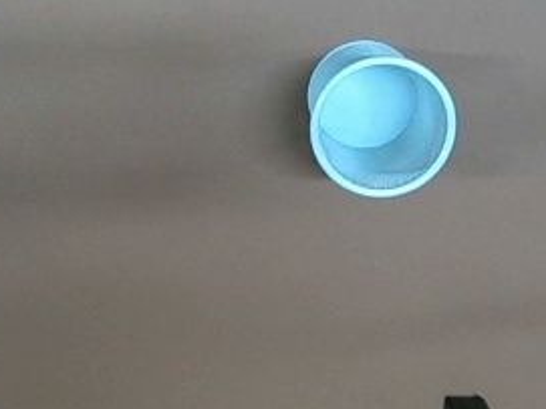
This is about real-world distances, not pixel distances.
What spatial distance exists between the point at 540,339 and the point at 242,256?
248mm

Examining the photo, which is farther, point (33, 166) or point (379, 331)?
point (379, 331)

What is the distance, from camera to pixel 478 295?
62.4 cm

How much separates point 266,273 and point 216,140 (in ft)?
0.373

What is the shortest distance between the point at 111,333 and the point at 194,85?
0.214m

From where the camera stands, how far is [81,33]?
1.836ft

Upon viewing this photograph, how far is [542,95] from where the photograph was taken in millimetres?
572

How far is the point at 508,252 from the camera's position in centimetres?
61.2

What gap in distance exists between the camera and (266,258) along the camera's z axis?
2.020 ft

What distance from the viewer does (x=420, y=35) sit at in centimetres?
55.8

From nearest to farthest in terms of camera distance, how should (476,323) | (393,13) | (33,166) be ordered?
(393,13) → (33,166) → (476,323)

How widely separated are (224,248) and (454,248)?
7.01 inches

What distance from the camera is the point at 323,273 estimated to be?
2.032 feet

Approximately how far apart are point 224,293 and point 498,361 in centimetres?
22.7

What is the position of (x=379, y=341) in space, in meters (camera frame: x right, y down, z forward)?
(0.085, 0.108, 0.638)

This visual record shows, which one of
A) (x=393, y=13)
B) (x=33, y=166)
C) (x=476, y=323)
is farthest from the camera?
(x=476, y=323)

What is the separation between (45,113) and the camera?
579 mm

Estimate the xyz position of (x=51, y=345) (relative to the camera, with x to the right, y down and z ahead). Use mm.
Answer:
(-179, 113, 642)

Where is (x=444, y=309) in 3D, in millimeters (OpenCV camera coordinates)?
(135, 82, 628)

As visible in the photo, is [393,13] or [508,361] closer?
[393,13]

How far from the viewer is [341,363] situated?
2.115 ft

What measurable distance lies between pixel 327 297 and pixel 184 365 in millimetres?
130

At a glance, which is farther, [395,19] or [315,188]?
[315,188]
